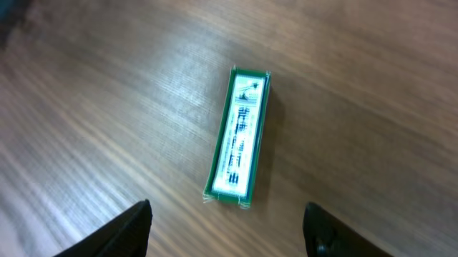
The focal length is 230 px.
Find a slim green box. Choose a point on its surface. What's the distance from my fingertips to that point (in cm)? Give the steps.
Where the fingertips would meet: at (226, 212), depth: about 9.5 cm
Slim green box: at (230, 188), depth: about 15.2 cm
Forward = object depth - fingertip depth = 15.2 - 9.5 = 5.7 cm
Right of the fingertips: about 0.2 cm
Down from the fingertips: about 0.5 cm
Distance = sqrt(forward^2 + right^2 + down^2) = sqrt(5.7^2 + 0.2^2 + 0.5^2) = 5.7 cm
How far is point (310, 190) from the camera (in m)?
0.17
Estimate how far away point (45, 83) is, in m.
0.23
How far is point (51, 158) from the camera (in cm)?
21.3
